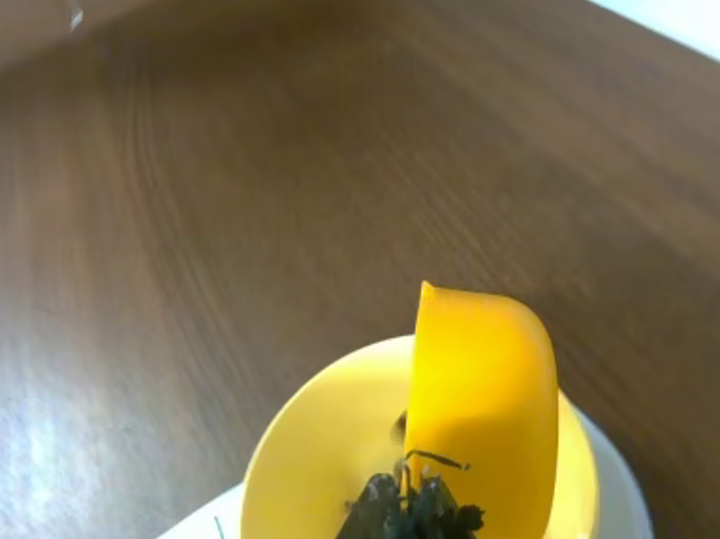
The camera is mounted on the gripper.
<question>Which one is less deep in the scene, the surface at x=241, y=305 or the surface at x=93, y=153? Use a full sentence.</question>
<answer>Of the surface at x=93, y=153 and the surface at x=241, y=305, the one nearer the lens is the surface at x=241, y=305.</answer>
<question>Length of the straight line joining the bowl at pixel x=305, y=492 and the surface at x=241, y=305? Use a full sentence.</question>
<answer>The distance of the bowl at pixel x=305, y=492 from the surface at x=241, y=305 is about 18.5 centimeters.</answer>
<question>Please tell me the depth of the surface at x=49, y=188 as seen from the camera. Use a full sentence.</question>
<answer>Looking through the camera, the surface at x=49, y=188 is about 57.4 centimeters away.</answer>
<question>distance camera the surface at x=224, y=171
Use a full sentence.</question>
<answer>The surface at x=224, y=171 lies at roughly 50.9 centimeters from the camera.</answer>
<question>Compute the depth of the scoop at pixel x=480, y=408 in camera coordinates. Use a full sentence.</question>
<answer>The camera sees the scoop at pixel x=480, y=408 at a depth of 11.7 centimeters.</answer>
<question>What's the straight distance from the surface at x=224, y=171 over to the scoop at pixel x=480, y=408? Use a full sentence.</question>
<answer>The surface at x=224, y=171 and the scoop at pixel x=480, y=408 sit about 42.7 centimeters from each other.</answer>
<question>What depth would a depth sensor at the camera report for the bowl at pixel x=305, y=492? Use a full sentence.</question>
<answer>The estimated depth of the bowl at pixel x=305, y=492 from the camera is 23.5 centimeters.</answer>
<question>Checking: how far is the surface at x=134, y=384 from the surface at x=49, y=188? Use a full sentence.</question>
<answer>A straight line from the surface at x=134, y=384 to the surface at x=49, y=188 would be 27.6 centimeters long.</answer>
